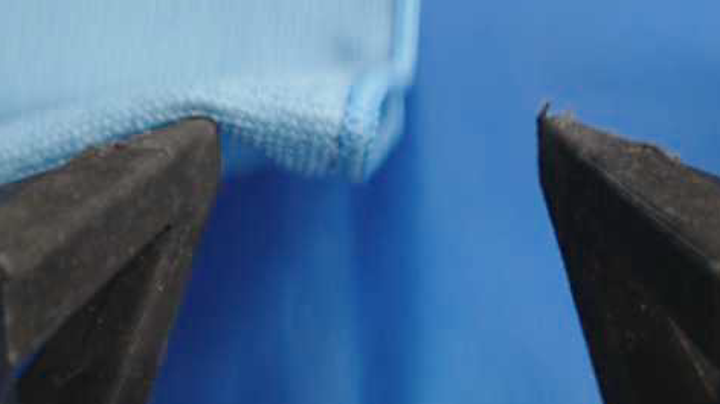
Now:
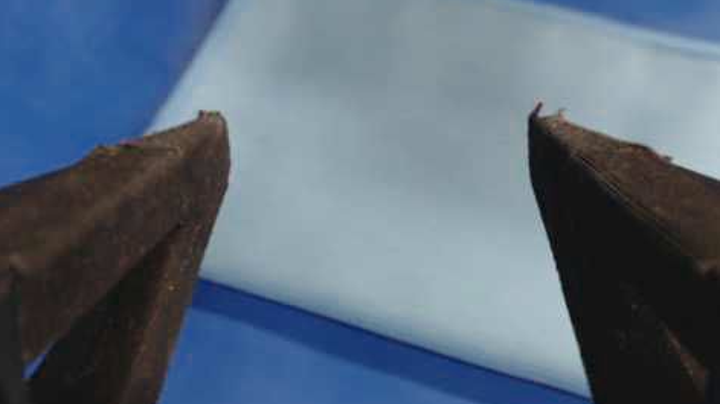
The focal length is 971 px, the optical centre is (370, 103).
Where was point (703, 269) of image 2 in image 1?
on the gripper
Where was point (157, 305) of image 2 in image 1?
on the gripper
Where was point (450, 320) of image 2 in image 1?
out of view
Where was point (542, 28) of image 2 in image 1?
out of view
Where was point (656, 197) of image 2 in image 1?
on the gripper
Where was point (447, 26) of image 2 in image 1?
out of view
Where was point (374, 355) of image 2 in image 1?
out of view
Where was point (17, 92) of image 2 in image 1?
out of view
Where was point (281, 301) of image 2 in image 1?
out of view
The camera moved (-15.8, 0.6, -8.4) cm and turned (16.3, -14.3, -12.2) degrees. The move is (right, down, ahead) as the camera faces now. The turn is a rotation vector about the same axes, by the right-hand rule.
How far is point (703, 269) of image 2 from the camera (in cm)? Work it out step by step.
Match in image 1: it moves with the camera, so can't triangulate
Depth ≈ 9.5 cm
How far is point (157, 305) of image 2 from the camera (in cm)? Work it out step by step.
Match in image 1: it moves with the camera, so can't triangulate
Depth ≈ 13.5 cm
